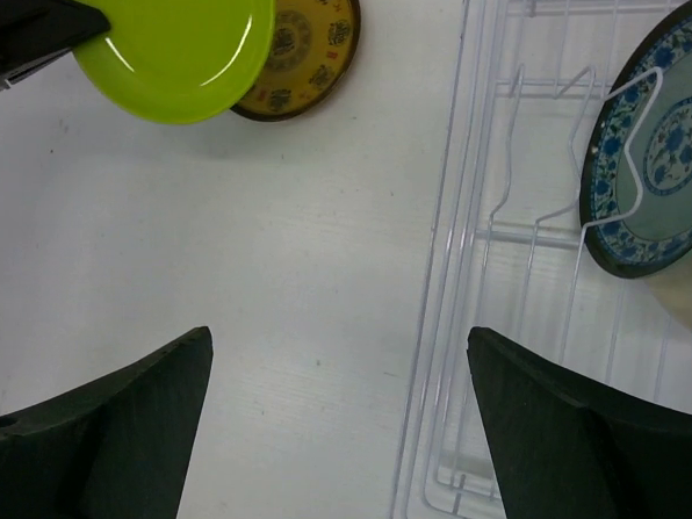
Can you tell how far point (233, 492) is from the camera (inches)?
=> I'd estimate 16.2 inches.
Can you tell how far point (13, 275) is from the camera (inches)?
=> I'd estimate 20.1 inches.
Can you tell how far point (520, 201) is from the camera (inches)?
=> I'd estimate 13.6 inches.
